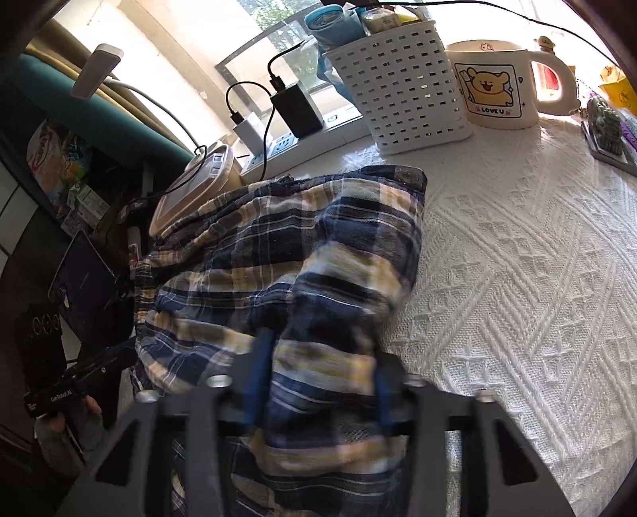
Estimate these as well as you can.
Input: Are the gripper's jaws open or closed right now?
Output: The gripper looks open, with its two jaws spread apart.
Input: Is the white basket at (402, 88) nearer to the camera than the spot at (287, 255), or the other way round?
Output: spot at (287, 255)
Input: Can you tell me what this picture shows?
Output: A gripper reaches toward a bunched-up plaid cloth on a white textured surface, with a perforated basket, a mug and a power strip with plugged-in cables near a bright window.
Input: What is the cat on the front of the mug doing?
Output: The mug shows a cartoon bear rather than a cat, and it appears to be lying down.
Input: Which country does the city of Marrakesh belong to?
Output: Marrakesh is in Morocco.
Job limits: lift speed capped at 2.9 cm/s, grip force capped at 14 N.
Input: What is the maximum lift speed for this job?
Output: The lift speed is capped at 2.9 cm/s.
